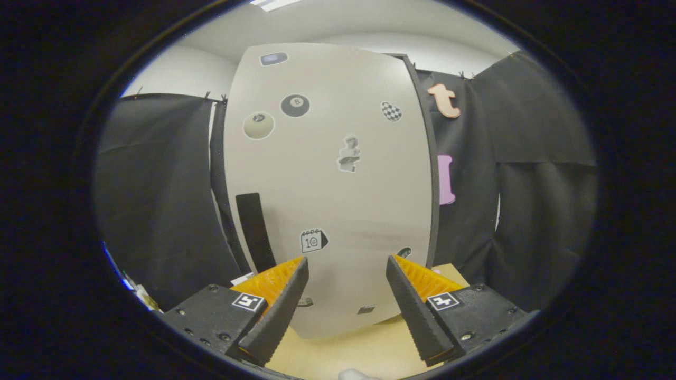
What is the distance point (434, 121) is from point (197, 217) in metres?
1.51

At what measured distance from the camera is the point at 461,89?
28.35 inches

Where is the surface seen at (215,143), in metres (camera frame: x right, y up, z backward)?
(-0.851, 0.406, -0.869)

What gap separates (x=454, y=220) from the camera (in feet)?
2.78

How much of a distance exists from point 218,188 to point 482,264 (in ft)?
6.24

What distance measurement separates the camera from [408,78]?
0.899ft

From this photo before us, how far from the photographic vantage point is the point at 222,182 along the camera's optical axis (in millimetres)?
877

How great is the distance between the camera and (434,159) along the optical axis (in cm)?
31.1

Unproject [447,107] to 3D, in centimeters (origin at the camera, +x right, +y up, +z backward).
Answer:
(62.2, 60.8, -75.9)

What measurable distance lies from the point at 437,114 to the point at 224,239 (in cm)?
156.7

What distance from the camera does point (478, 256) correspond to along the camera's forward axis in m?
0.86

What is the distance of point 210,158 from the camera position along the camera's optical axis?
34.28 inches

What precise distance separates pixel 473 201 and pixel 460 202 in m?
0.10

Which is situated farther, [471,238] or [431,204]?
[471,238]

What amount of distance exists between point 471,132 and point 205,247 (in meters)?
1.79

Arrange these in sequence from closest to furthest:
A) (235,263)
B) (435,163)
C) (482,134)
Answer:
(435,163), (482,134), (235,263)

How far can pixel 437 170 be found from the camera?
31.5 centimetres

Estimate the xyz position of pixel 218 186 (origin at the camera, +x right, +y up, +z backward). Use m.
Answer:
(-0.779, 0.078, -0.879)

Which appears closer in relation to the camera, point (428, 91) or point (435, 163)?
point (435, 163)

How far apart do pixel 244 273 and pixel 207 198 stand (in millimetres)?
631

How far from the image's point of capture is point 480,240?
0.84m

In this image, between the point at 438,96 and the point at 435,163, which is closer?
the point at 435,163

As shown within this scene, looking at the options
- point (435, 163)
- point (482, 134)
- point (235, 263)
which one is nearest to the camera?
point (435, 163)
